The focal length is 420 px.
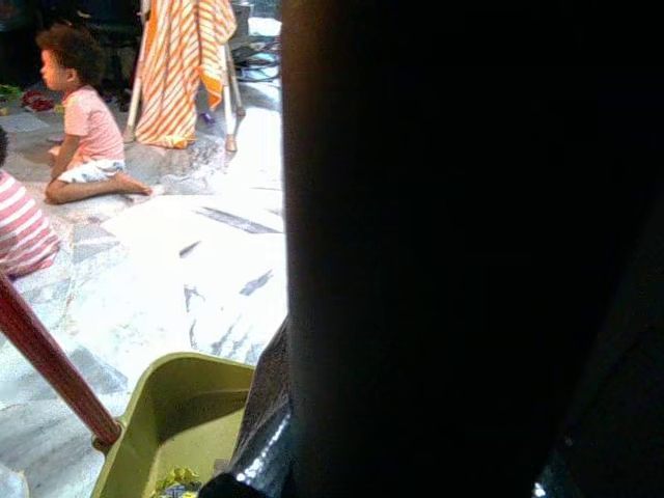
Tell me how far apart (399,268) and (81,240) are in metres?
1.52

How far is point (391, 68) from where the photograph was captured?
0.06 meters

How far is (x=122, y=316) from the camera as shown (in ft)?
3.60

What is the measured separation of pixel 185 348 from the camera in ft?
3.39

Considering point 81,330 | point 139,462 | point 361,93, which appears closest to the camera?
point 361,93

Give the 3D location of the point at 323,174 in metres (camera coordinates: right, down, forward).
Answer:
(-0.001, -0.010, 0.064)

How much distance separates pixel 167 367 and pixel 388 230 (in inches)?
21.68

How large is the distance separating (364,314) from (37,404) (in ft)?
3.50

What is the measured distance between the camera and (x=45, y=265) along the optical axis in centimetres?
121.5

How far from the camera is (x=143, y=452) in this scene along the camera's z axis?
50.2 cm

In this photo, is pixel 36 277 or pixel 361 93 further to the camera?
pixel 36 277

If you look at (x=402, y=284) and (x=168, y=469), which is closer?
(x=402, y=284)

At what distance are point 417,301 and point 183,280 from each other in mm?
1265

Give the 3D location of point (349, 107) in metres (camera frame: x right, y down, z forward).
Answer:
(0.003, -0.020, 0.062)

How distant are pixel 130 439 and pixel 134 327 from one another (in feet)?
2.15

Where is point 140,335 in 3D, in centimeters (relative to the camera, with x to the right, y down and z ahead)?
(-47.3, 23.1, 105.2)

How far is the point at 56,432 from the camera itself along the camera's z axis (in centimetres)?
84.0

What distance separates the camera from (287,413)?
0.08m

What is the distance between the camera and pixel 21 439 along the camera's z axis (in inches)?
32.41

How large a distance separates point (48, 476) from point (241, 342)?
444 millimetres

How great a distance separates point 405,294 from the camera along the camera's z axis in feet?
0.22

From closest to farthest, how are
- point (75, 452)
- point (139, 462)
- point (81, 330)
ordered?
point (139, 462) → point (75, 452) → point (81, 330)

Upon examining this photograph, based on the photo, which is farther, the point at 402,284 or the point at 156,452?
the point at 156,452
